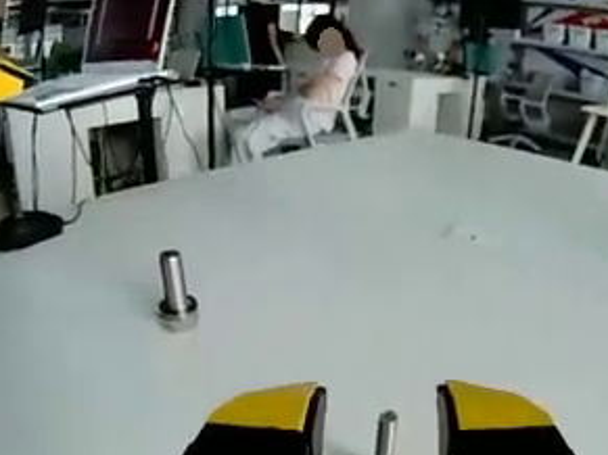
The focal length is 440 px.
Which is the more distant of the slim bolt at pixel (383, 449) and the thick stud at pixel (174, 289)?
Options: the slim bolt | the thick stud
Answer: the thick stud
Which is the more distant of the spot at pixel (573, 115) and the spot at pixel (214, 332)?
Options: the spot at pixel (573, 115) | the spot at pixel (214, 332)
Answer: the spot at pixel (573, 115)
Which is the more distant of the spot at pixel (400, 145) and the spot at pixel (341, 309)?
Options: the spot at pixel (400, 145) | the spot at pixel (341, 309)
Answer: the spot at pixel (400, 145)
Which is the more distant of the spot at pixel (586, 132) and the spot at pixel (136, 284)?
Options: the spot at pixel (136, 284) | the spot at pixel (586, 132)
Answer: the spot at pixel (586, 132)
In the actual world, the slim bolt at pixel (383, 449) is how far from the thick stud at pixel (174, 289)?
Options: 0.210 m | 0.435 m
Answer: 0.210 m
